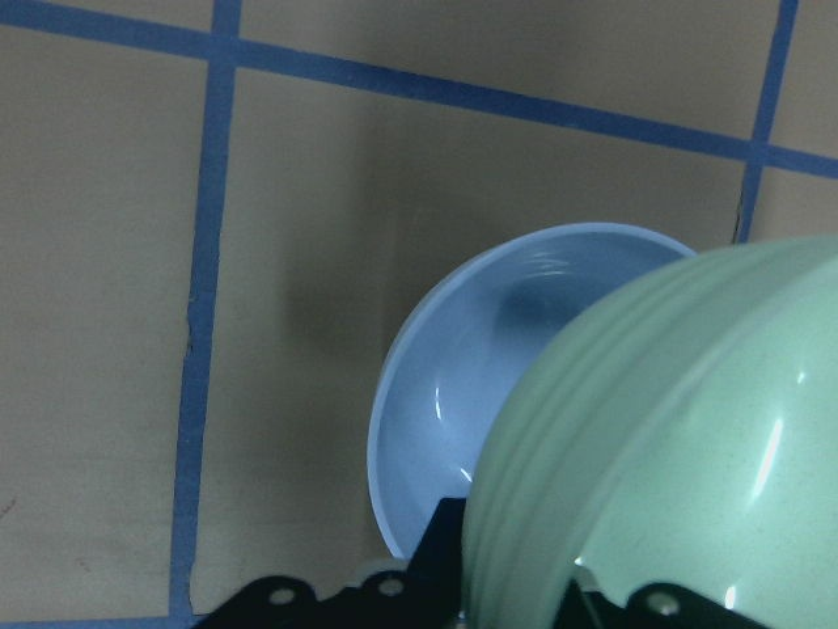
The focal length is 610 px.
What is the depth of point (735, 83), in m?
0.274
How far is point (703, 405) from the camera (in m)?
0.167
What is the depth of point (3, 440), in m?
0.233
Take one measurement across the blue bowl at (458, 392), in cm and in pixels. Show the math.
Physical span ≈ 11.2 cm
Edges: (368, 478), (609, 223)
Span in the image = √((609 - 368)² + (478 - 223)²) = 351 px
